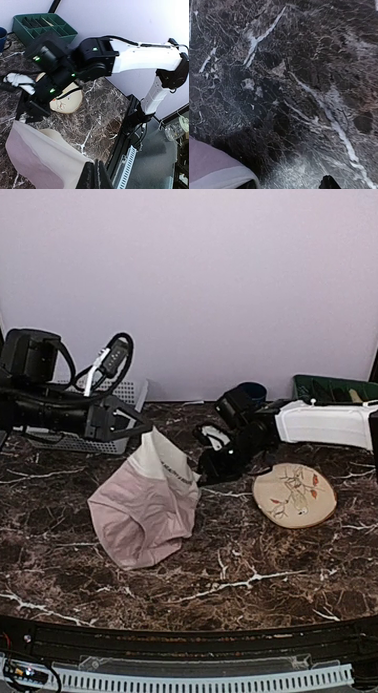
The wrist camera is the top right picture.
farther from camera (the surface at (x=327, y=40) vs the surface at (x=232, y=50)) = surface at (x=232, y=50)
depth separation the surface at (x=337, y=7) to the surface at (x=276, y=14) (centimetres) = 2.5
camera depth of the surface at (x=368, y=165) (centimetres) = 12.5
